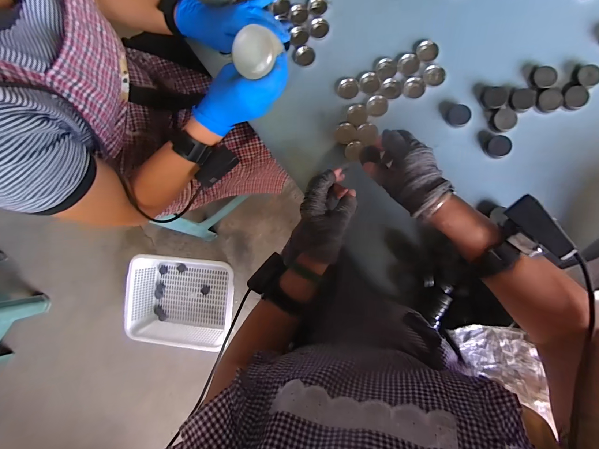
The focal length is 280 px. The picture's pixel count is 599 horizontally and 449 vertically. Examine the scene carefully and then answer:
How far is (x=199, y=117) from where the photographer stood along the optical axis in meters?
0.413

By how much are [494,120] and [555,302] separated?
278mm

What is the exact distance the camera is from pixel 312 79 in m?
0.474

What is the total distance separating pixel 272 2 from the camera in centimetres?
46.4

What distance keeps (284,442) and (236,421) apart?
0.151 ft

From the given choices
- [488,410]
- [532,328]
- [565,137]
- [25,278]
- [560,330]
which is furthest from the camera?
[25,278]

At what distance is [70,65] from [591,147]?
0.716m

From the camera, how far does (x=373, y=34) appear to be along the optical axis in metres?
0.459

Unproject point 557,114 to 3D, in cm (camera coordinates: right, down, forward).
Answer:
(38.7, -16.5, 41.9)

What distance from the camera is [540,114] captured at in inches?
16.51

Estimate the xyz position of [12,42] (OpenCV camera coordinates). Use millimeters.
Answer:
(-306, -194, 296)

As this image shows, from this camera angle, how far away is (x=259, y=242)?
1190mm

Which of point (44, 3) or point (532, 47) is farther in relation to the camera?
point (532, 47)

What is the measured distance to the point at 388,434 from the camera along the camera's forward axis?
225 millimetres

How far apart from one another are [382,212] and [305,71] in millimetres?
273

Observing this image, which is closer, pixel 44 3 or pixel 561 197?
pixel 44 3

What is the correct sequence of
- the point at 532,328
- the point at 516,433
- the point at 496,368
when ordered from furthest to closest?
the point at 496,368 → the point at 532,328 → the point at 516,433

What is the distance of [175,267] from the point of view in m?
1.213

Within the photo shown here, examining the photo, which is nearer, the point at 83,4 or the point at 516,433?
the point at 516,433

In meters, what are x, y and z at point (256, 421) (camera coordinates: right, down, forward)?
(-0.039, 0.179, 0.254)

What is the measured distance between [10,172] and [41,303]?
1373mm

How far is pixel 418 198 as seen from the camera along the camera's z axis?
345 mm

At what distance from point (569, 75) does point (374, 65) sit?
0.938 feet
